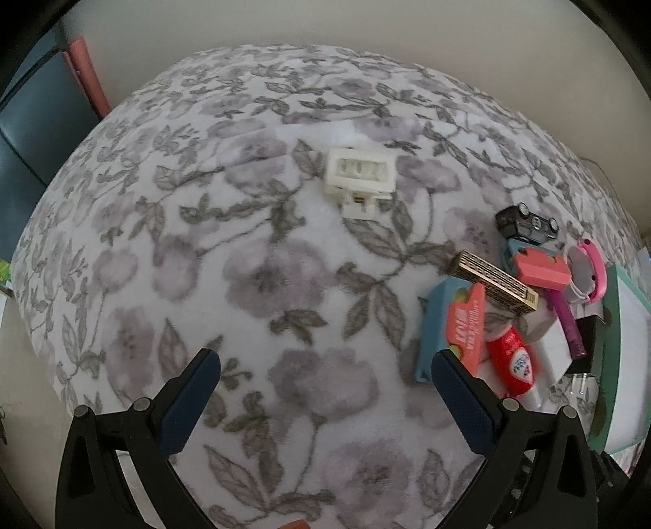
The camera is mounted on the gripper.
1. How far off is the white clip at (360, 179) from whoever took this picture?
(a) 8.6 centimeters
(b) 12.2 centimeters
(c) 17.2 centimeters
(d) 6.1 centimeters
(c) 17.2 centimeters
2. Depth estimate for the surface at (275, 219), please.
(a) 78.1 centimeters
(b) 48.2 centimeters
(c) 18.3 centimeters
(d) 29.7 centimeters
(c) 18.3 centimeters
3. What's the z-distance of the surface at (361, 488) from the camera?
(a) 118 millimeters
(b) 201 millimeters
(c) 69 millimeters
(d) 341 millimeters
(a) 118 millimeters
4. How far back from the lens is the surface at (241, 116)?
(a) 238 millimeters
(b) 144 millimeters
(a) 238 millimeters
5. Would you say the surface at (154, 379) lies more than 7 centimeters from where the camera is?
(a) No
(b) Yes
(b) Yes
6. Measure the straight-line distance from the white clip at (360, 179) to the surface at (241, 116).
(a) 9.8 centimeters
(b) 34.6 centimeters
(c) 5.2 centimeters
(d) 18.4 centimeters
(d) 18.4 centimeters
